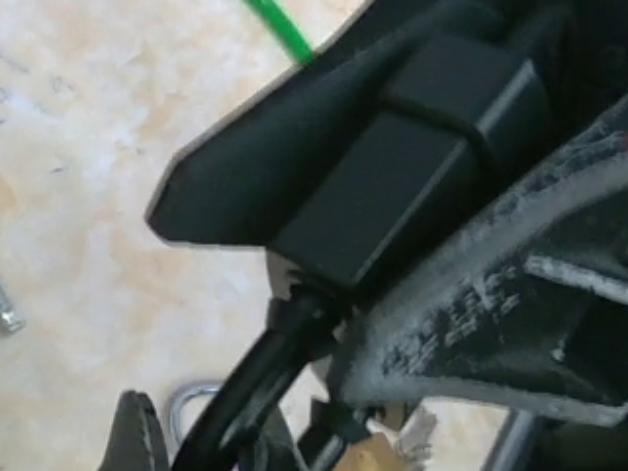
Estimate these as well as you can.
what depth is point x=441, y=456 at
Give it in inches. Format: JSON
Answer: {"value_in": 18.5}
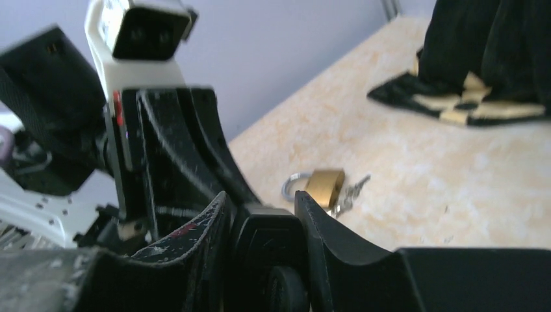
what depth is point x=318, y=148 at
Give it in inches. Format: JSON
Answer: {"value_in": 19.8}
